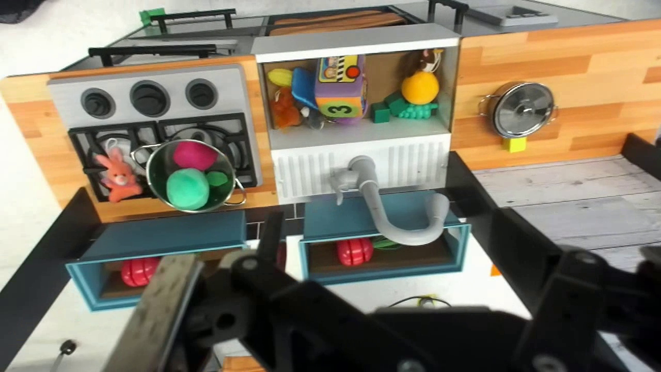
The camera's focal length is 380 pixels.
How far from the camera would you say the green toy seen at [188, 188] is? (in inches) 21.9in.
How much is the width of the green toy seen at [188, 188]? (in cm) 6.2cm.
